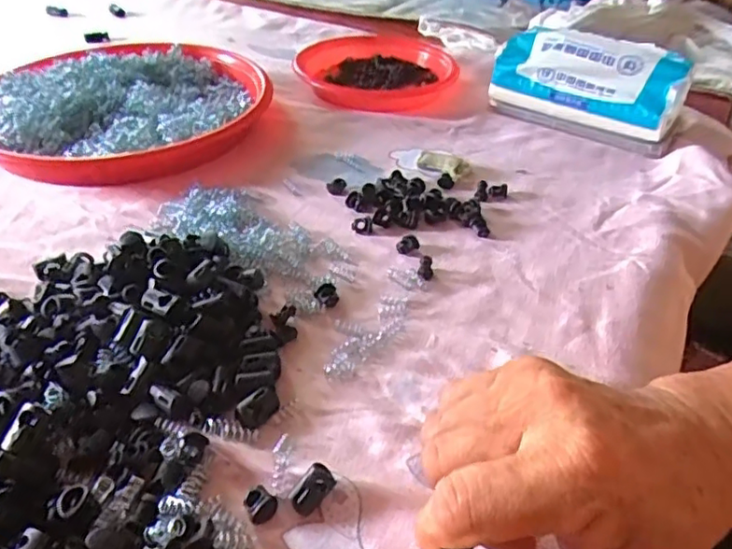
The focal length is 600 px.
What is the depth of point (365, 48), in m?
0.63
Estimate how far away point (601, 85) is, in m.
0.52
